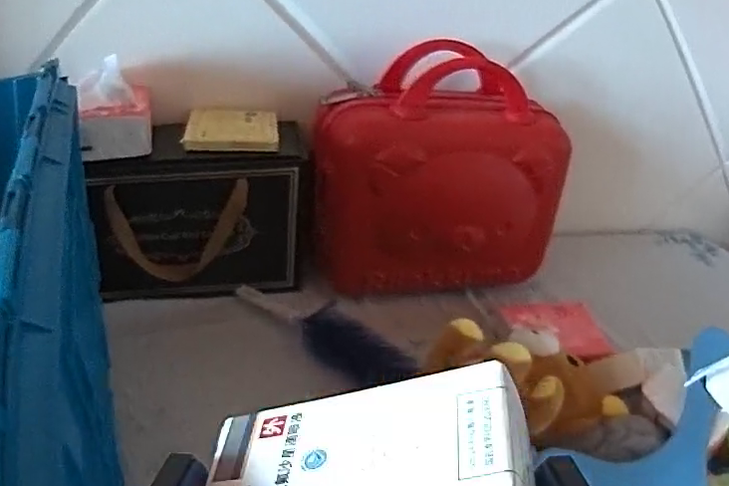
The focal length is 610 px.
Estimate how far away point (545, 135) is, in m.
0.664
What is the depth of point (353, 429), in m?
0.110
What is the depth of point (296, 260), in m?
0.721
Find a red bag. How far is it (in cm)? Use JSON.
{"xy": [436, 187], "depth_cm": 64.5}
